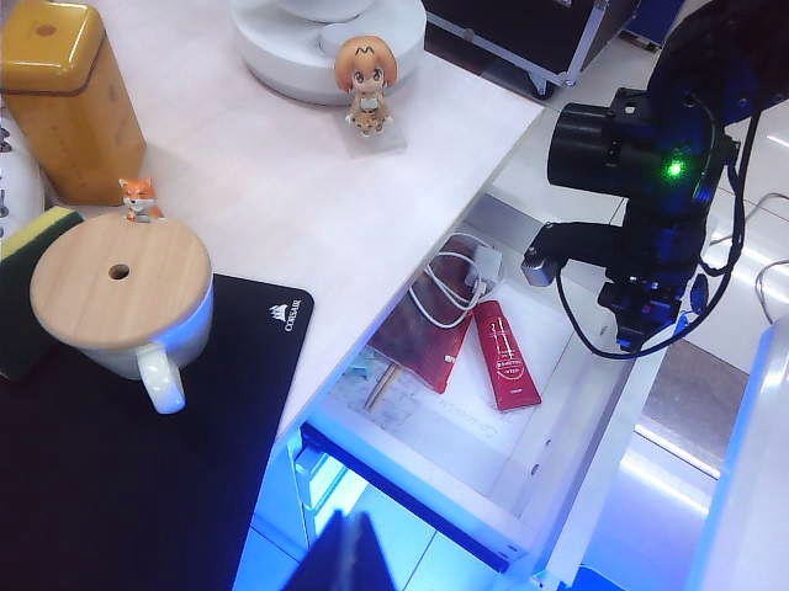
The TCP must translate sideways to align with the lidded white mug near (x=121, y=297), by 16.5 cm left.
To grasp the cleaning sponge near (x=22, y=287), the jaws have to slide left.
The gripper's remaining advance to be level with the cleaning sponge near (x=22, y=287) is 25.6 cm.
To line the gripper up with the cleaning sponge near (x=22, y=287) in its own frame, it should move 24.2 cm left and 9.2 cm down.
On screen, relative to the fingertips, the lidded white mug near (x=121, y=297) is higher.
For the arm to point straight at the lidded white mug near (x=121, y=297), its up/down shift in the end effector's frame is 8.7 cm down.
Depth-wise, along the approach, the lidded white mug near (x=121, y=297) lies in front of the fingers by 23.3 cm.
